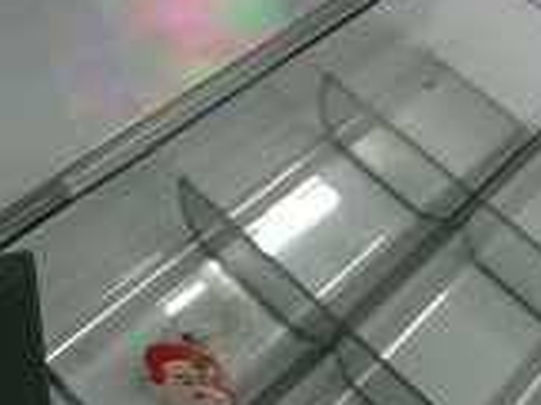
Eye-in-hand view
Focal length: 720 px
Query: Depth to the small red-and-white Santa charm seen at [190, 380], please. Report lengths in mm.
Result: 178 millimetres.
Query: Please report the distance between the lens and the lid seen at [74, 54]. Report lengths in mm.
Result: 248 millimetres.
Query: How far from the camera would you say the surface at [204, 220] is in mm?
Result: 202 millimetres.
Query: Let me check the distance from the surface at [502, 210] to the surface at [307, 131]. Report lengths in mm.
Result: 70 millimetres.
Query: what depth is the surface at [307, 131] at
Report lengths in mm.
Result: 233 millimetres.
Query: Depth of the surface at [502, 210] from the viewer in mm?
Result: 233 millimetres.
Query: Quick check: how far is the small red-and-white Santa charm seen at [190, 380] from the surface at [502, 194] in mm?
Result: 122 millimetres.
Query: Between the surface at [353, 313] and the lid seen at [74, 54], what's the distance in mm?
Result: 127 millimetres.
